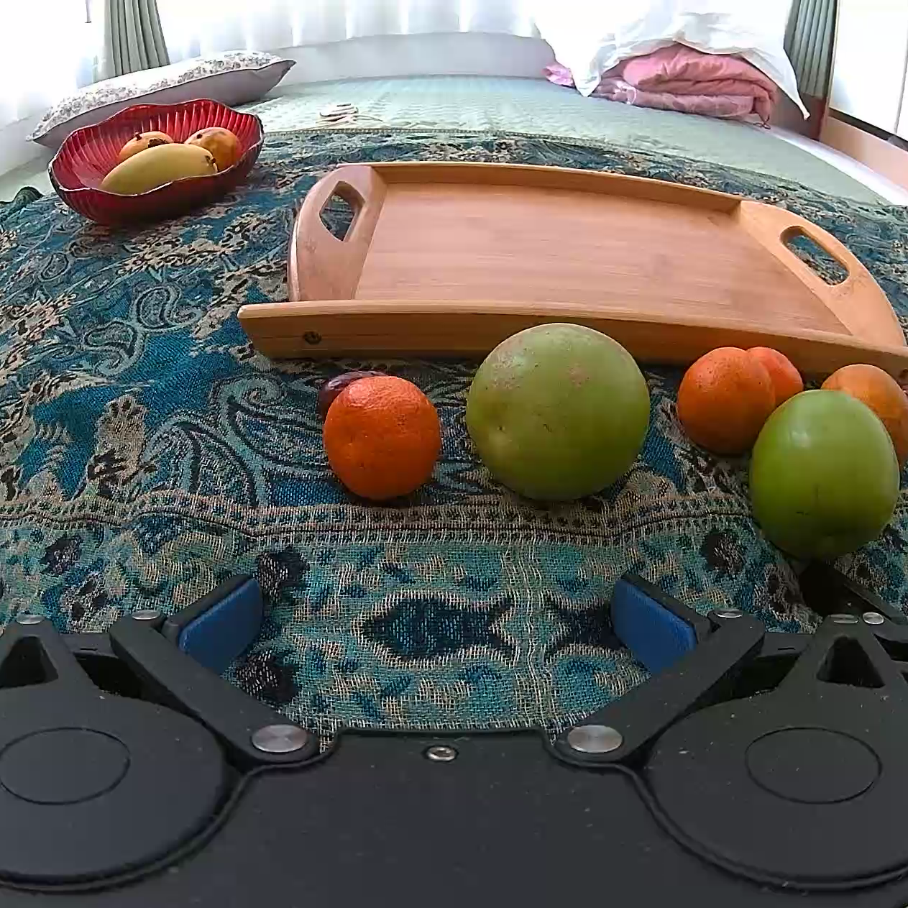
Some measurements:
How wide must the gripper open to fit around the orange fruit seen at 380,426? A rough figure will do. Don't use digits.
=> four centimetres
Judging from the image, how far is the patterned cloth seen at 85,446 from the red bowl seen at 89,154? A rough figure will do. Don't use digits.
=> forty-two centimetres
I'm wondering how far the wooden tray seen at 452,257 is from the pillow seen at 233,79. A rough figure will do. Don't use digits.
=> one hundred nineteen centimetres
